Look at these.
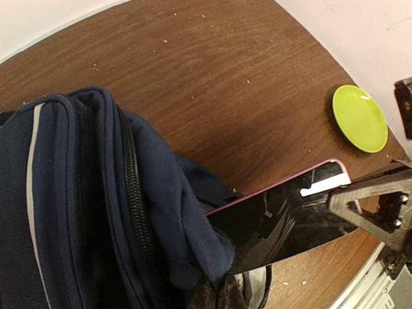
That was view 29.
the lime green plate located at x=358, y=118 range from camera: 430 mm.
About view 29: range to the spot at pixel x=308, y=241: 184 mm.
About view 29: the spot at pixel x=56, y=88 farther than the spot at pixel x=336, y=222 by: 185 mm.
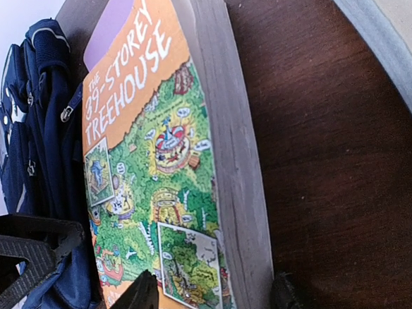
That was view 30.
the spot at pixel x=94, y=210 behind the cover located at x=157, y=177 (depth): 50 mm.
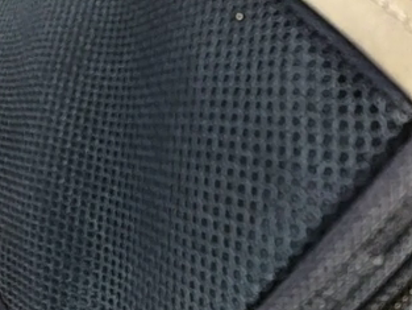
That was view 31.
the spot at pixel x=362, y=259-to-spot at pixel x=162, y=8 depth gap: 24 mm.
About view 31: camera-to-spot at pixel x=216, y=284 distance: 69 mm.
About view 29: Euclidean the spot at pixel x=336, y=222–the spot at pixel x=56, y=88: 444 mm.
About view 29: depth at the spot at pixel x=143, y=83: 388 mm.
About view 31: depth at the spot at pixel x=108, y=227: 86 mm.
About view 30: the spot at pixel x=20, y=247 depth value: 94 mm.
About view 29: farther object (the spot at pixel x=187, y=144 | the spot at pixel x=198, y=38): The spot at pixel x=198, y=38.
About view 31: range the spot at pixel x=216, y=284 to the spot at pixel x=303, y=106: 31 mm.
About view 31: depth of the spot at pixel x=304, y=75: 64 mm.
